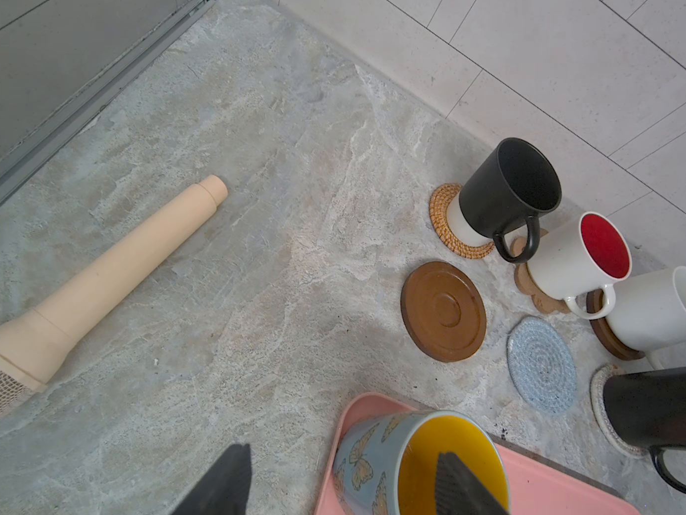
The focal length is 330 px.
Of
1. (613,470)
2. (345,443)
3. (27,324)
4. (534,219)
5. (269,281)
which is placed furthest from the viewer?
(613,470)

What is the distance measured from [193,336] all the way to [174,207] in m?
0.11

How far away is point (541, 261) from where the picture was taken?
43.6cm

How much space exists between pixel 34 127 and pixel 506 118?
618 millimetres

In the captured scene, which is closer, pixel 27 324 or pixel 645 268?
pixel 27 324

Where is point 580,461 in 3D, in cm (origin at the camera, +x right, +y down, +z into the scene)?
(27.8, 22.2, 38.2)

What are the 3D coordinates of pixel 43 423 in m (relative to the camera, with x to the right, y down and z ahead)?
(-0.216, 0.112, 0.237)

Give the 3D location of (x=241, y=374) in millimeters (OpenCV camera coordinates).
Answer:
(-90, 97, 294)

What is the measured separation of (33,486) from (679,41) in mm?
740

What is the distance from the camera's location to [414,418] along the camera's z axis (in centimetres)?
21.9

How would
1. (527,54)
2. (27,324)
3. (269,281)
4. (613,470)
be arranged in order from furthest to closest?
(527,54)
(613,470)
(269,281)
(27,324)

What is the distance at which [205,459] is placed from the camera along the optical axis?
0.26 metres

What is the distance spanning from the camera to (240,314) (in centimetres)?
31.3

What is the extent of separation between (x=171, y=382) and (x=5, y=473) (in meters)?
0.11

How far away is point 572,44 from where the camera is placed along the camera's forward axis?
44.0 cm

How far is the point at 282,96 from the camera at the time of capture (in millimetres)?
434

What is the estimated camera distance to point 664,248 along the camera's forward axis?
608 mm

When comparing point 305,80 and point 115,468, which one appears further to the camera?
point 305,80

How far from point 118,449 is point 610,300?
0.52 m

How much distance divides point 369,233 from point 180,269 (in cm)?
20.6

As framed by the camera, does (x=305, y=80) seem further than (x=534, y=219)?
Yes

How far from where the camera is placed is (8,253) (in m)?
0.27

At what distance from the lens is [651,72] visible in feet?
1.42
